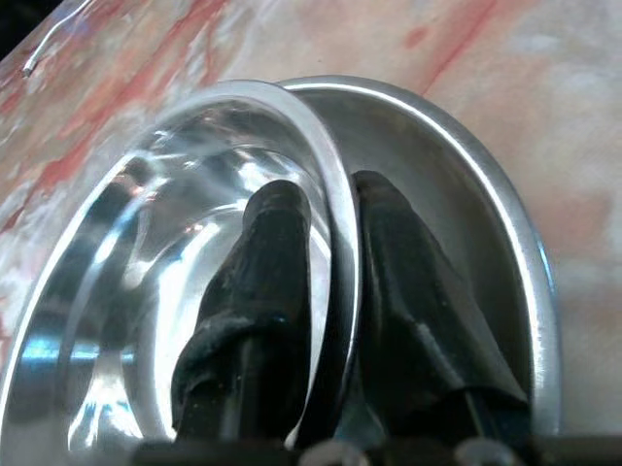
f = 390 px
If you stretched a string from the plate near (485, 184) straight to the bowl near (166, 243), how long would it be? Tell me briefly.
roughly 12.8 centimeters

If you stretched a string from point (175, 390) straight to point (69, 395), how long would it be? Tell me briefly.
roughly 11.6 centimeters

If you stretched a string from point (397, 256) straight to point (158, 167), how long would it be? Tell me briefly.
roughly 12.2 centimeters

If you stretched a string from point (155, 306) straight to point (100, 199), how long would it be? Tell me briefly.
roughly 5.0 centimeters

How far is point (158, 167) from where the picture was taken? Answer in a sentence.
It's 15.4 centimeters away.

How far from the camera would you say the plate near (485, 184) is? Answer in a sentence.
The plate near (485, 184) sits about 10.0 centimeters away.

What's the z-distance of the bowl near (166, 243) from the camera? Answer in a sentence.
I'd estimate 16.9 centimeters.

